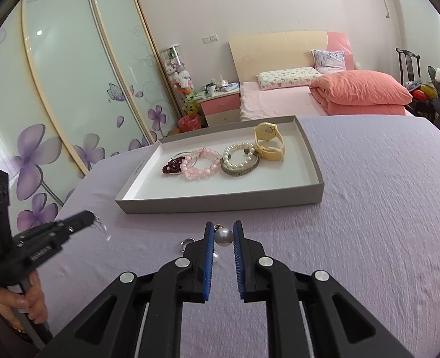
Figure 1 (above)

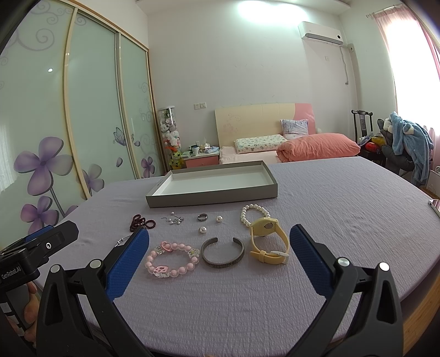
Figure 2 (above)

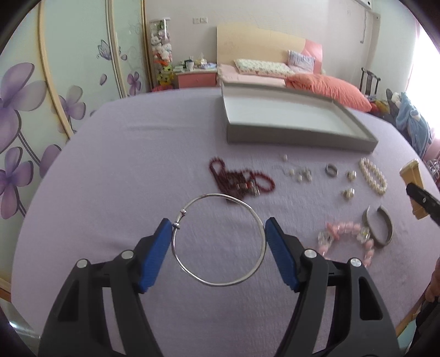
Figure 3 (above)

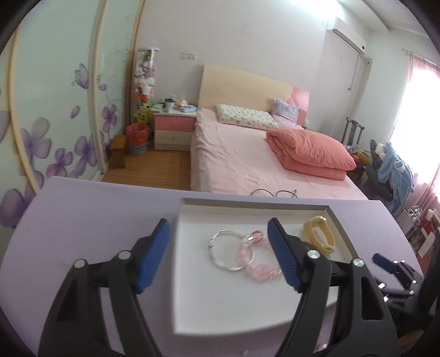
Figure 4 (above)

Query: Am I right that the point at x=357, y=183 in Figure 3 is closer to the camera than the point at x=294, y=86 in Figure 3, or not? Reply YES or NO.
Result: YES
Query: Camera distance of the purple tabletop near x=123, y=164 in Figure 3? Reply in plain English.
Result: It's roughly 213 mm from the lens.
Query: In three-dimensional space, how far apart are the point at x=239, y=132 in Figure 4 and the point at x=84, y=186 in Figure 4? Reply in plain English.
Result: I get 1389 mm.
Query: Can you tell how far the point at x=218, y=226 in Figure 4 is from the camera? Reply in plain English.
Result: The point at x=218, y=226 in Figure 4 sits about 271 mm away.
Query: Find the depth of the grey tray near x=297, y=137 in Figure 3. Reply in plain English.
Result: Approximately 235 mm.
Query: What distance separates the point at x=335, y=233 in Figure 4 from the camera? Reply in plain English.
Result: It's 289 mm away.
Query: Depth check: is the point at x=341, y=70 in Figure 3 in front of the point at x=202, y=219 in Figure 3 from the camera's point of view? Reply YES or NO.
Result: NO
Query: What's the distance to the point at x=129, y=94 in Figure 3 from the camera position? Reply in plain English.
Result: Roughly 1350 mm from the viewpoint.
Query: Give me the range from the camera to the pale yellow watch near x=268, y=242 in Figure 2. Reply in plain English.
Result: Maybe 252 mm.
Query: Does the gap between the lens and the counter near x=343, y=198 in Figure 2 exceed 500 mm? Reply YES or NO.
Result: NO
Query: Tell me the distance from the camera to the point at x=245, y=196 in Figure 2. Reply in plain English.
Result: About 380 mm from the camera.
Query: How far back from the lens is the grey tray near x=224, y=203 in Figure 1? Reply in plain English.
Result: Approximately 232 mm.
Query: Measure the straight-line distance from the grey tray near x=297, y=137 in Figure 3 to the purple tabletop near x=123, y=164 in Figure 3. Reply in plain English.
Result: It's about 260 mm.
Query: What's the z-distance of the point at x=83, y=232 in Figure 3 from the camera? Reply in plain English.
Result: It's 142 mm away.
